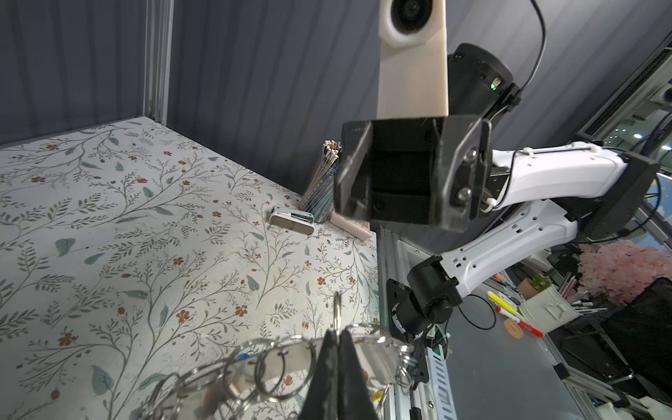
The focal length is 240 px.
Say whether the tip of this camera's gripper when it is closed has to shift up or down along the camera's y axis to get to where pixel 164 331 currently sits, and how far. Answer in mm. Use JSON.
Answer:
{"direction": "down", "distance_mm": 94}

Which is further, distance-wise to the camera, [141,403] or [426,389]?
[426,389]

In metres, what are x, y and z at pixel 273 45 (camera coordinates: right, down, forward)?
(-0.149, -0.367, 0.563)

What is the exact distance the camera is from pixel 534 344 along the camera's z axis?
25.29 inches

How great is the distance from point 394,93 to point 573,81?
639 millimetres

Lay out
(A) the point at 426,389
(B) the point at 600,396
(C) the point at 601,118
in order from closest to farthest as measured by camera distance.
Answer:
(A) the point at 426,389 < (C) the point at 601,118 < (B) the point at 600,396

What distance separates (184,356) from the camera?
291mm

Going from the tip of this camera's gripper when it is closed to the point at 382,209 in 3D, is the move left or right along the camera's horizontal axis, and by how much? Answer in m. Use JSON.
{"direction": "right", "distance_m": 0.035}

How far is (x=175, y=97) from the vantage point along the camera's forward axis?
0.65 metres

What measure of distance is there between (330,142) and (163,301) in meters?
0.41

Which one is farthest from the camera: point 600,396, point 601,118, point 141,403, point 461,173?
point 600,396

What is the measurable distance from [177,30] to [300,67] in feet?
1.03

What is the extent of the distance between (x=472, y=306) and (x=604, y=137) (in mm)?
479

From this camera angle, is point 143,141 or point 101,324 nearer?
point 101,324

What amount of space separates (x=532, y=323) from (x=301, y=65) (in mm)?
930

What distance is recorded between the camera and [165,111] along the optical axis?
2.207 ft

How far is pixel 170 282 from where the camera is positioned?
0.35 meters

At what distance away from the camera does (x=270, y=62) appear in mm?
581

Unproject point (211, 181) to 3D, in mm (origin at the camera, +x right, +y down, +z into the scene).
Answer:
(-292, -63, 551)

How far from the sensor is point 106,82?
0.53 m

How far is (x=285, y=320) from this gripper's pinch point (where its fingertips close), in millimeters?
322

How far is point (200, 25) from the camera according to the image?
1.855 ft

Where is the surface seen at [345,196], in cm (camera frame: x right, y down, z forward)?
(0.4, -0.6, 11.7)

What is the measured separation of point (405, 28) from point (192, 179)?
53.4 cm

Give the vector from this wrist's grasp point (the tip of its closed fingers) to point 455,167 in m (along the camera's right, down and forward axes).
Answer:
(0.057, -0.070, 0.018)

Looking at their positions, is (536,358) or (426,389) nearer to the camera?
(426,389)

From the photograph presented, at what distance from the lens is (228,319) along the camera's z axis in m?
0.34
